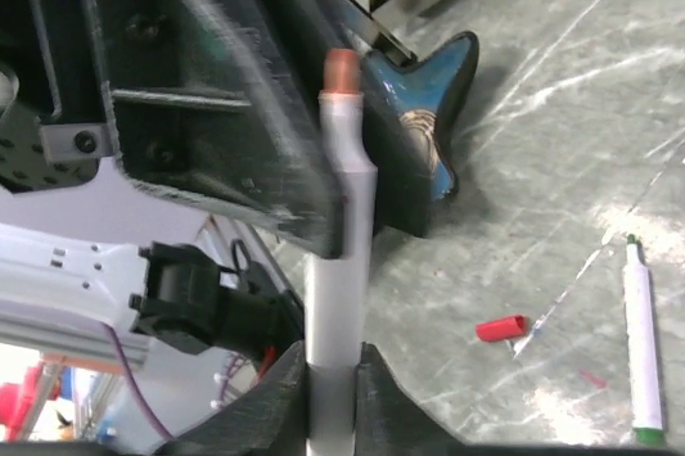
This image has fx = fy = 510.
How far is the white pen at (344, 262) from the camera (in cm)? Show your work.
Actual size ≈ 1.4 cm
Edges: (308, 259), (369, 264)
Apparent size = sqrt((369 - 308)^2 + (264 - 259)^2) = 61 px
Depth = focal length * actual size / apparent size = 510 * 1.4 / 61 = 11.7 cm
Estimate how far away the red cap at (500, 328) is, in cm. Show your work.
Actual size ≈ 3.3 cm
Edges: (476, 333), (526, 324)
Apparent size = sqrt((526 - 476)^2 + (333 - 324)^2) = 51 px
Depth = focal length * actual size / apparent size = 510 * 3.3 / 51 = 33.0 cm
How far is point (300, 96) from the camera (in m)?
0.095
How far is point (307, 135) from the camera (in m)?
0.092
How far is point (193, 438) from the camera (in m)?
0.078
